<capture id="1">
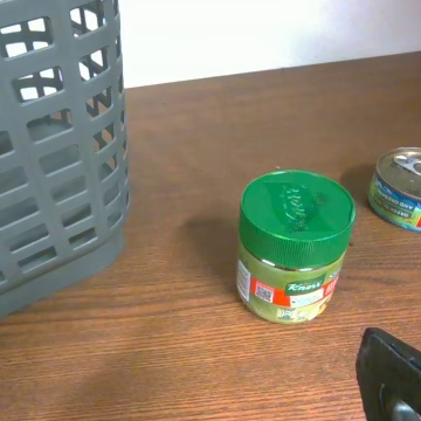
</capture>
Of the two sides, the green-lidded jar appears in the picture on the right.
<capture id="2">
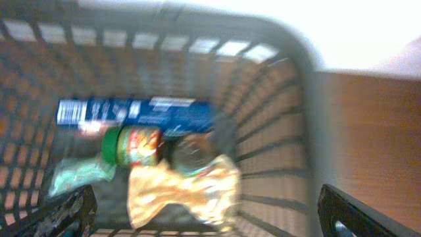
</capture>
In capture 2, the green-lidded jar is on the left.
